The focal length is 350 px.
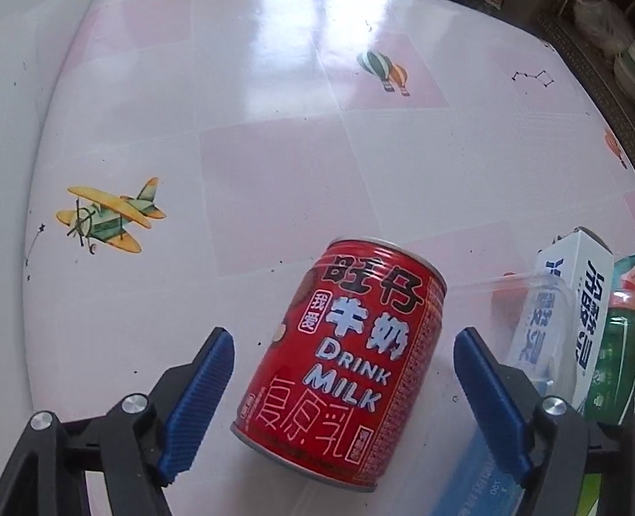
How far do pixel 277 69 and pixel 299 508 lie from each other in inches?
11.05

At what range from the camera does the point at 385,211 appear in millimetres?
208

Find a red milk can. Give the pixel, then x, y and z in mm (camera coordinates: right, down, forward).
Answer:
[347,364], at (10, 35, 112)

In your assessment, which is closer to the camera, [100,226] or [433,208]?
[100,226]

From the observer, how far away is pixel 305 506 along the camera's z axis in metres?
0.146

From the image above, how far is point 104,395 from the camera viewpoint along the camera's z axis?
5.78 inches

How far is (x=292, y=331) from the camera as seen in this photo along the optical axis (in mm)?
125

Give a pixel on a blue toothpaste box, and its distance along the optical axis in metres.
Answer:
[577, 313], 0.137 metres

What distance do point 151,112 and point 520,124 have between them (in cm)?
30.1

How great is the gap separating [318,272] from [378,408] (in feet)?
0.186

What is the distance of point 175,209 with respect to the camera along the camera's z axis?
0.612ft

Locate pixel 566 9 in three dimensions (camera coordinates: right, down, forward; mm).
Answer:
(690, -699, 615)

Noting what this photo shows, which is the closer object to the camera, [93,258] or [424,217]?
[93,258]

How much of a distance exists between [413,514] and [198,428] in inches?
5.57

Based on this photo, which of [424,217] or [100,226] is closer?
[100,226]

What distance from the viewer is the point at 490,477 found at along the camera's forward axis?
4.80 inches

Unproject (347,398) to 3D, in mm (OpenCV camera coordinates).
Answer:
(9, 46, 108)

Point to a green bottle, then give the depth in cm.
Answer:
[623, 359], 13.2 cm

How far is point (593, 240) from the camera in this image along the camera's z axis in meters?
0.150

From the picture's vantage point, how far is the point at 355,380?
0.362 ft
